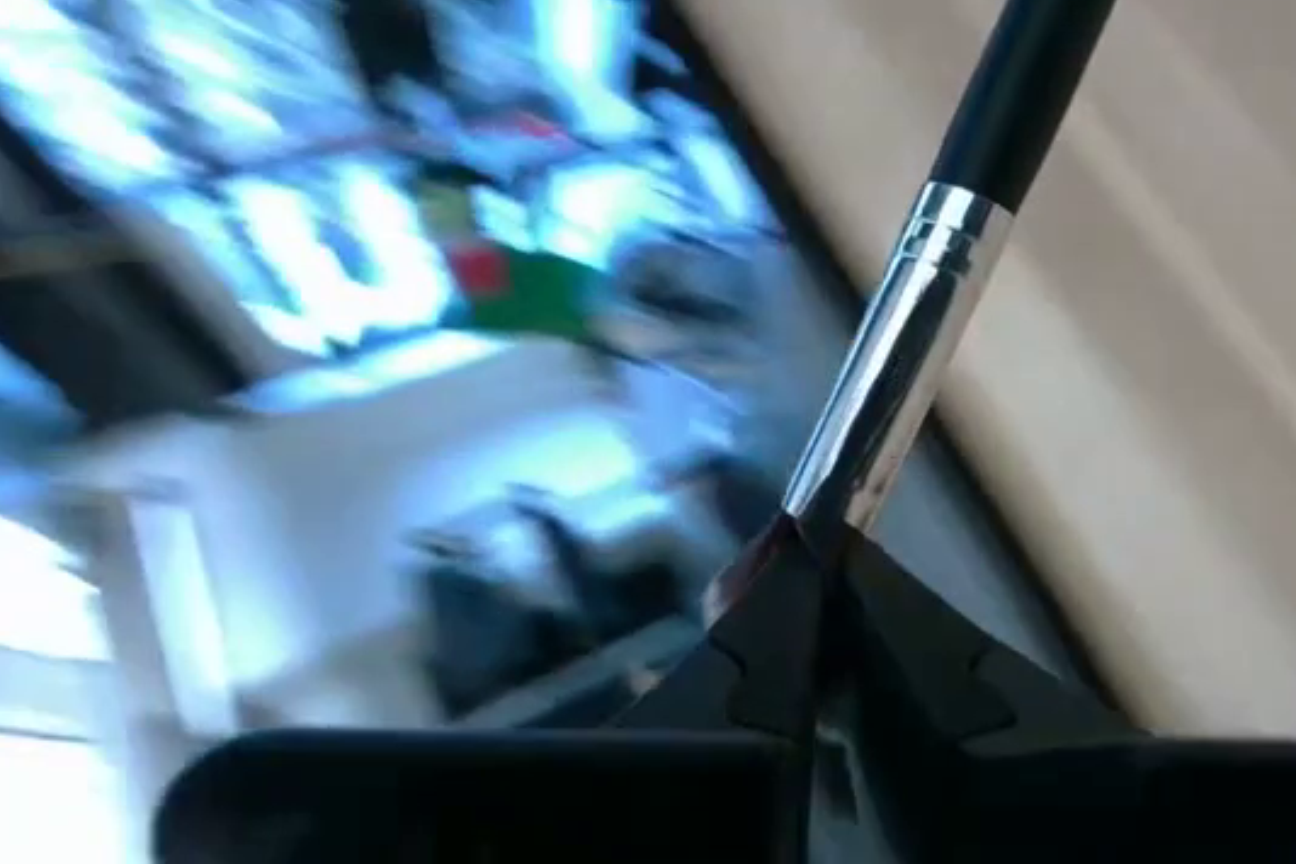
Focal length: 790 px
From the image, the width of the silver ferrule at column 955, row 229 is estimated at one centimetre.
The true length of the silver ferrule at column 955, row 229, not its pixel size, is four centimetres.
